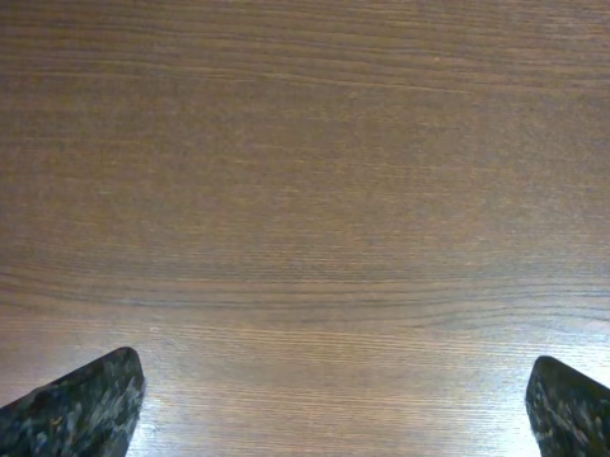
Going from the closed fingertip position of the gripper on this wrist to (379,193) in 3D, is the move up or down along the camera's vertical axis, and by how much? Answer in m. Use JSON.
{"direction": "up", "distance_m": 0.059}

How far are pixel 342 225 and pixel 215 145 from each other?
0.106 metres

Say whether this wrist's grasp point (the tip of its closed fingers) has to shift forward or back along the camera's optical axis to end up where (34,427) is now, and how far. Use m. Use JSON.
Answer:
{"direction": "back", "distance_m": 0.029}

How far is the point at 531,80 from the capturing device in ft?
0.897

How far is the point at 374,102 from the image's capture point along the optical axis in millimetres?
285

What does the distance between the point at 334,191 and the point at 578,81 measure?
0.188 m

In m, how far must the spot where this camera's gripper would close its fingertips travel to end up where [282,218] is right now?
0.209

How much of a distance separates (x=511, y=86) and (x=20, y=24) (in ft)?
1.132

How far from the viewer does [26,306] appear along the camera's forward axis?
0.323 metres

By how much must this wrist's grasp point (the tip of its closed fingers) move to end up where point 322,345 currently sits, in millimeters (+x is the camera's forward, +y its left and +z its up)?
(210, -5, -53)

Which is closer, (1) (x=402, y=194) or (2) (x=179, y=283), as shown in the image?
(1) (x=402, y=194)

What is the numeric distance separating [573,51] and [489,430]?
0.283 meters

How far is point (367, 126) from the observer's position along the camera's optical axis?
0.287m

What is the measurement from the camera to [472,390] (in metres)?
0.297

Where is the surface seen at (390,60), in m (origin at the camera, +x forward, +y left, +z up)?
(0.282, -0.060, 0.117)

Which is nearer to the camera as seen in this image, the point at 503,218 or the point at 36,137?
the point at 503,218

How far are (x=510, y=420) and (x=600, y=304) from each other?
110 millimetres

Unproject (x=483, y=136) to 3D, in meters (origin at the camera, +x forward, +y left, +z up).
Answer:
(0.280, -0.126, 0.065)

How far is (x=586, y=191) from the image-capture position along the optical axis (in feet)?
0.905

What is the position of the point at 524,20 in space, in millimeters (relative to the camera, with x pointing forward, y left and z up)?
(271, -152, 144)

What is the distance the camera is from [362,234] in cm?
29.4

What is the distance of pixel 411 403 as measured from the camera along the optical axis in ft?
0.990

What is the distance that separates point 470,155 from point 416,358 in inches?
6.03

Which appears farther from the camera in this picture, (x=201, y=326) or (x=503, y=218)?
(x=201, y=326)

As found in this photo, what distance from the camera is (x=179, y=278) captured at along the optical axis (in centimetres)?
31.0
